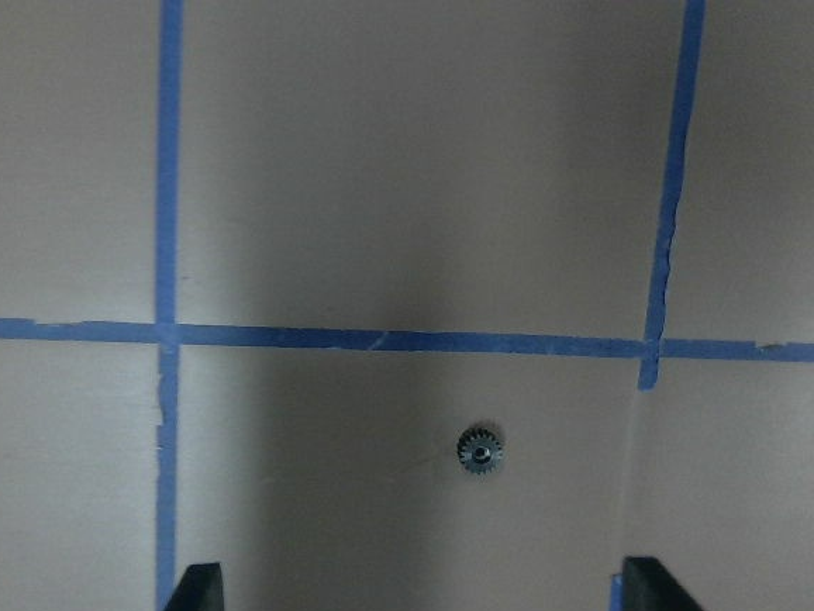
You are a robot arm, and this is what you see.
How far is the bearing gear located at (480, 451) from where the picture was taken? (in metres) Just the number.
0.33

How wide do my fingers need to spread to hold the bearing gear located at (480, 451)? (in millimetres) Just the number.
23

